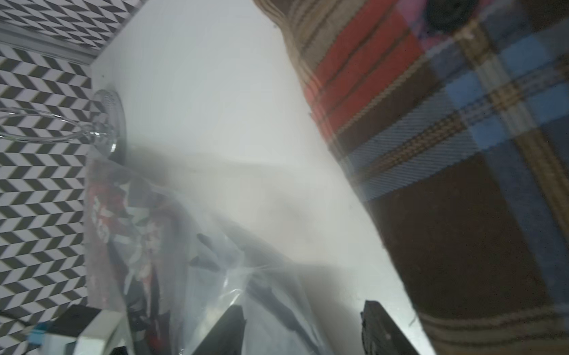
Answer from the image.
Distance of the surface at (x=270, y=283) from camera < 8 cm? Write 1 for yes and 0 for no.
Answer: 0
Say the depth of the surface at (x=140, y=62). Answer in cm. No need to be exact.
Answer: approximately 36 cm
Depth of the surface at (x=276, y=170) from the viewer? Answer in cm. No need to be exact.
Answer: approximately 20 cm
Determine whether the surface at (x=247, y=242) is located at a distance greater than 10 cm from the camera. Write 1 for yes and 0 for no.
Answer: 1
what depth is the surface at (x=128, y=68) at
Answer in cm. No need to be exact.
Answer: approximately 39 cm
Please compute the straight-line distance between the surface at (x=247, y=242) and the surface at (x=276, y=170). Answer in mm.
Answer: approximately 72 mm
